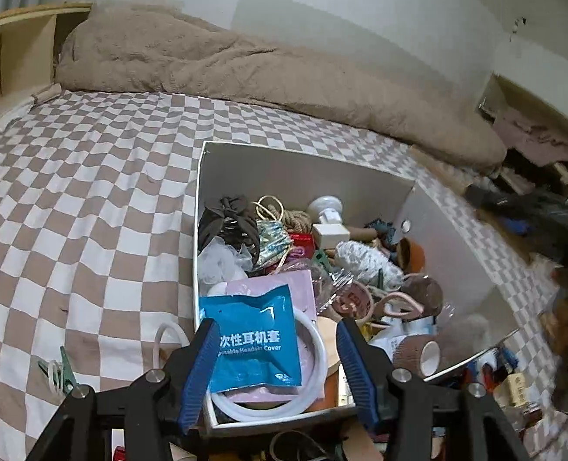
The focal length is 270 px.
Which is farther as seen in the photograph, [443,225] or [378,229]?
[378,229]

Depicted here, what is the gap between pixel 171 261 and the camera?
0.893 feet

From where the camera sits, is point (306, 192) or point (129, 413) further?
point (306, 192)

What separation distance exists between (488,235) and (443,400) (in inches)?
30.84

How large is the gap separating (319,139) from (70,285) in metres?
0.615

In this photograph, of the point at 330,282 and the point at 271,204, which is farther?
the point at 271,204

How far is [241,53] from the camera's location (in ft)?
2.334

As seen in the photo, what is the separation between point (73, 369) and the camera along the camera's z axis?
149 mm

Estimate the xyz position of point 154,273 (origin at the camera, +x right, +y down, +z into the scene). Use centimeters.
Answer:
(-13.6, 4.3, 25.6)

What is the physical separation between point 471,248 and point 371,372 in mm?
281

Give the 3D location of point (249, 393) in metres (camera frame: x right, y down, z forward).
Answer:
(-0.022, 0.102, 0.145)

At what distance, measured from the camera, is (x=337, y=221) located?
33.8cm

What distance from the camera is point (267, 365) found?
14.7cm

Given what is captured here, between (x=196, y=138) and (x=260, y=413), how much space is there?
0.485m

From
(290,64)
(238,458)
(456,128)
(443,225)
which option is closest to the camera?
(238,458)

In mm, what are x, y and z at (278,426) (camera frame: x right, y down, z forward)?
(-2, 98, 108)

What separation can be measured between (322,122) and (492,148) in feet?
2.923

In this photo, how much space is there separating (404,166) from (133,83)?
0.827 metres

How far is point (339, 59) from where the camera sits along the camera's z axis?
2.890 feet

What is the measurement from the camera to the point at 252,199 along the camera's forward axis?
1.072 ft

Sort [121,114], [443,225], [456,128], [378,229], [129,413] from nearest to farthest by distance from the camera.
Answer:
[129,413] → [443,225] → [378,229] → [121,114] → [456,128]

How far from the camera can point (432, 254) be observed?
1.084 feet

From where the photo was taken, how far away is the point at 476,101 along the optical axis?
1167mm
